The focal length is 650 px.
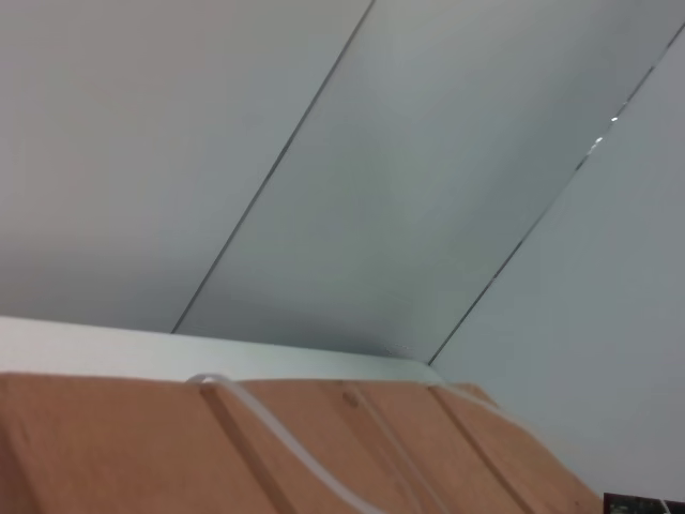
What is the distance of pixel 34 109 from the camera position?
1.752 feet

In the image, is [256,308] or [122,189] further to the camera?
[256,308]

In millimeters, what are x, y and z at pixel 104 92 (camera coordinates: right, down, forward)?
(-194, -141, 553)

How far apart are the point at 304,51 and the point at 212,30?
0.316 ft

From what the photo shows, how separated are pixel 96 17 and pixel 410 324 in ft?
1.859

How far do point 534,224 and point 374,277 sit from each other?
0.250m

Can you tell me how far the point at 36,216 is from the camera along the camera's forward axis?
1.913ft

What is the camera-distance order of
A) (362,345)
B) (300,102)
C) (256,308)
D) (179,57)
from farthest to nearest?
(362,345), (256,308), (300,102), (179,57)

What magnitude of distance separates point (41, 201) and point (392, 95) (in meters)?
0.363

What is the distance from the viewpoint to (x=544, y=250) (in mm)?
894

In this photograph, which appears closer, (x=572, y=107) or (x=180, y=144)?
(x=180, y=144)

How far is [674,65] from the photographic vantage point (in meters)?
0.821

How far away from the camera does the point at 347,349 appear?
882mm

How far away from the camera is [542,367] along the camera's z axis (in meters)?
0.869

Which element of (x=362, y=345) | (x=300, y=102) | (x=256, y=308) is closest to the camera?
(x=300, y=102)

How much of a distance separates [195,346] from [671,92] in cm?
65.2

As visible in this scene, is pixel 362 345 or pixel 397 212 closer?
pixel 397 212

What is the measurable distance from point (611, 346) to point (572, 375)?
0.062 metres

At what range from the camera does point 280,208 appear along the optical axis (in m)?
0.711

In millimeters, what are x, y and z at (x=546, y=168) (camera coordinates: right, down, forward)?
(277, -120, 862)

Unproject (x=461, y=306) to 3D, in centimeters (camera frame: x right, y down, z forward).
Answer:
(18.2, 6.7, 93.9)

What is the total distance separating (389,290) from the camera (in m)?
0.856

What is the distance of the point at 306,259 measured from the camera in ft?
2.514
